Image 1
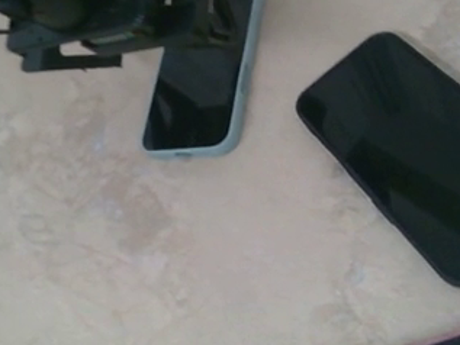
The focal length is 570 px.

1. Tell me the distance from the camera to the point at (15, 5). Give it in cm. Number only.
26.9
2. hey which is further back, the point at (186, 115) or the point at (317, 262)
point at (186, 115)
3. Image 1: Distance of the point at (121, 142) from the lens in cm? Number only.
41.8
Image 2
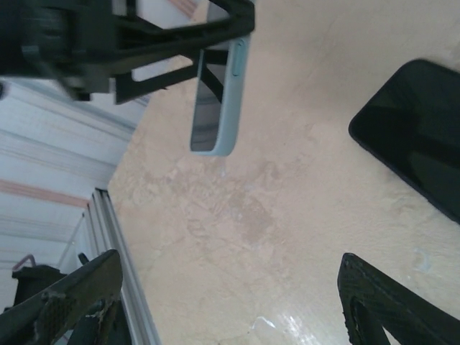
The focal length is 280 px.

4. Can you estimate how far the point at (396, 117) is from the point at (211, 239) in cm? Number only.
22.2
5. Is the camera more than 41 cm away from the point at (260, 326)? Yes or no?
No.
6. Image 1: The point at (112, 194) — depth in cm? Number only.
39.9
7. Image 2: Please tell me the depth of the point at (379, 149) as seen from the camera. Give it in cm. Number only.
21.1
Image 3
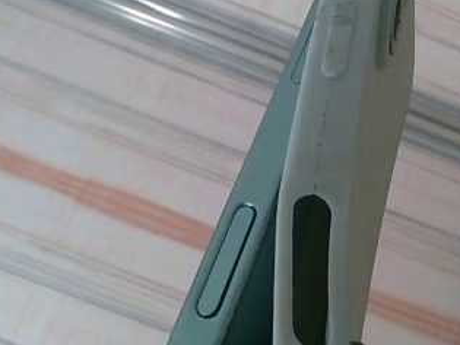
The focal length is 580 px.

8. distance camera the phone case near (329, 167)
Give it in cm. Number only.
8.1
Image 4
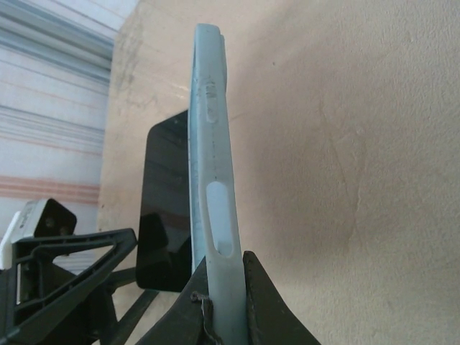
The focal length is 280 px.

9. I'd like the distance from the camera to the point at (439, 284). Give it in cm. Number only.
10.6
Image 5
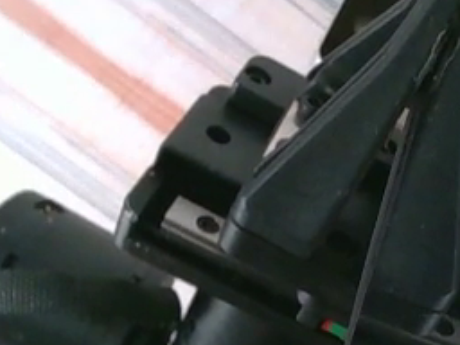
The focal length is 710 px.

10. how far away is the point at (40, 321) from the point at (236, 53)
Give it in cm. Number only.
60.0
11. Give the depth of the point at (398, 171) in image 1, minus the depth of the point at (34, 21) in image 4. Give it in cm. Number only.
-13.7
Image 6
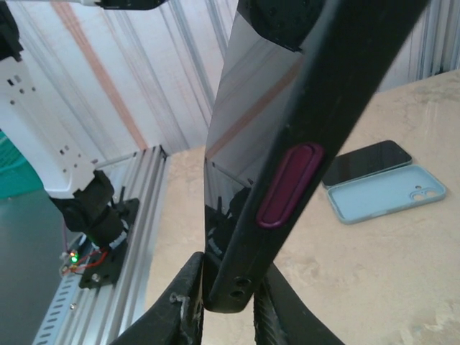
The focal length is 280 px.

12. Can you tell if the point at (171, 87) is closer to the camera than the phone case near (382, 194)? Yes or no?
No.
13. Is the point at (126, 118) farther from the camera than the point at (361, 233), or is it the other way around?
point at (126, 118)
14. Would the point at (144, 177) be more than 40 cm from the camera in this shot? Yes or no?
Yes.
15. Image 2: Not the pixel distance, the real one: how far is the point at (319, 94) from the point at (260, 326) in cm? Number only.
22.2
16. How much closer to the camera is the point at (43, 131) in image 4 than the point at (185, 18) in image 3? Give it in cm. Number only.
33.4
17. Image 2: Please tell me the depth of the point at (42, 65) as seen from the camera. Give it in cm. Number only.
11.7
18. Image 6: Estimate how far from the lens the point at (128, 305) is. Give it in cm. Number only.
42.1
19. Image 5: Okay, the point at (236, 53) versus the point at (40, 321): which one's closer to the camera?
point at (40, 321)
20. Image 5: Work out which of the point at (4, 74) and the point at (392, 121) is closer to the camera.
point at (392, 121)
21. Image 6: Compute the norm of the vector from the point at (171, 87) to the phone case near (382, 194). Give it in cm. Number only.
52.1
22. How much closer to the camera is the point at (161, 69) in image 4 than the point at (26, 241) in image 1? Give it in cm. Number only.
9.4
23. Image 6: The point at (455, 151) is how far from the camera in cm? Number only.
45.4
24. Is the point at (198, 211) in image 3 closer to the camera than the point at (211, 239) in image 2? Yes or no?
No.
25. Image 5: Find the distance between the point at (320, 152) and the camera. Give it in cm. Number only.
15.0
